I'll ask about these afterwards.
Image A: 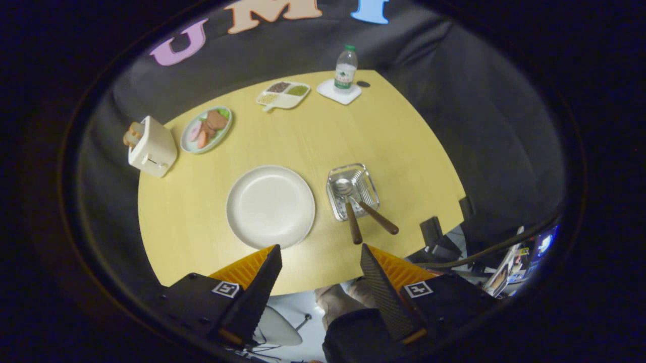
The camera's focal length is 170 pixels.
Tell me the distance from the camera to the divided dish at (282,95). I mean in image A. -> 44.9 centimeters
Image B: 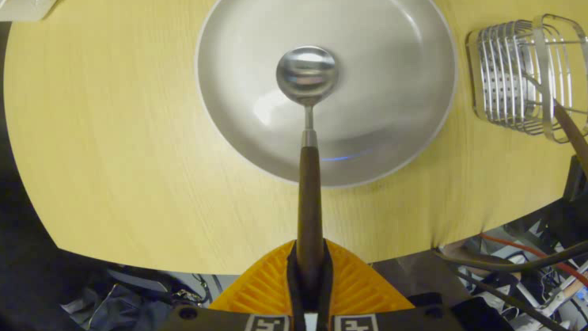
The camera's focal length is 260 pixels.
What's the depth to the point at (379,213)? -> 24.3 centimeters
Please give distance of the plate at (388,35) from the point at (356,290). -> 20.8 centimeters
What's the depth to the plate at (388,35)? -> 17.8 centimeters
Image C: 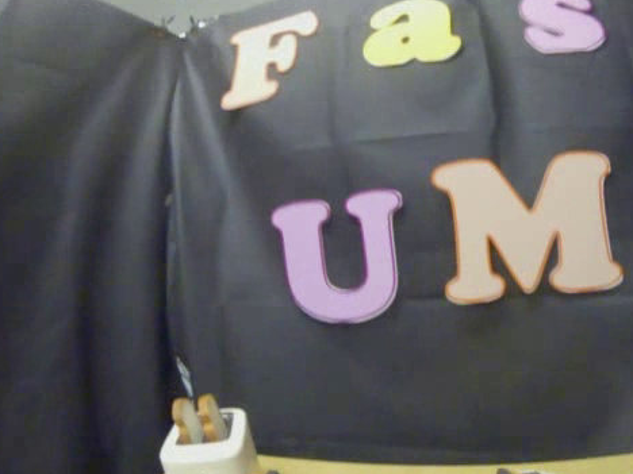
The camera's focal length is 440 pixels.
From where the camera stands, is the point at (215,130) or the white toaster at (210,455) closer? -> the white toaster at (210,455)
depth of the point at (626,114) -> 69.9 centimeters
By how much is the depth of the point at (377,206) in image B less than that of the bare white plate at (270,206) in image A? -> 11.6 centimeters
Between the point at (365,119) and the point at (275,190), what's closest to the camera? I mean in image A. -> the point at (275,190)
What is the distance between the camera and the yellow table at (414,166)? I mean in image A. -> 40.8 centimeters
